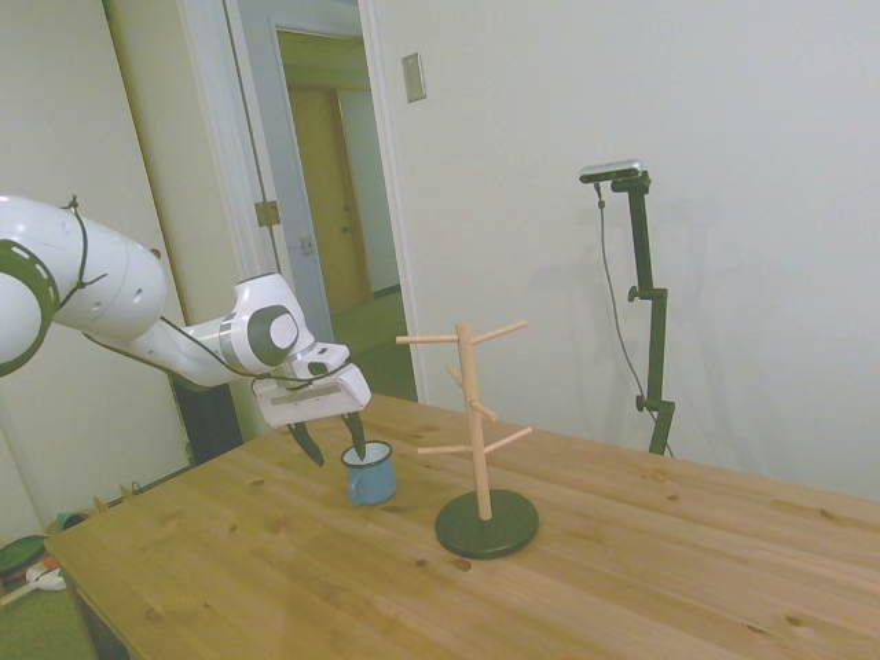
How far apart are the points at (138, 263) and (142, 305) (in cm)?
4.4
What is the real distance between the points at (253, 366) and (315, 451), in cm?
25.8
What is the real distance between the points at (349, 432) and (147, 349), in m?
0.341
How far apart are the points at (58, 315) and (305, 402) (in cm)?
42.8
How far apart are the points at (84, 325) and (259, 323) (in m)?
0.233
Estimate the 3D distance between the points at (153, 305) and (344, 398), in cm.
36.0
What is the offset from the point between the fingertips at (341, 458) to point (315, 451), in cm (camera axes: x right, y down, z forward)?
-4.6, -1.2, 0.1
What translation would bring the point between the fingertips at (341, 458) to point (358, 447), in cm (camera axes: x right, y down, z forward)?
3.4, -2.6, -3.4
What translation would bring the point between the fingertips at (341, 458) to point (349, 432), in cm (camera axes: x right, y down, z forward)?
2.1, -5.4, -4.2
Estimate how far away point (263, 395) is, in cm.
91.8
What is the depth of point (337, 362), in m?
0.851
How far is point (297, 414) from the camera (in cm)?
91.6
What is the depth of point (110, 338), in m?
0.598
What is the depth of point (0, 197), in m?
0.477
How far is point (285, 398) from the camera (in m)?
0.912
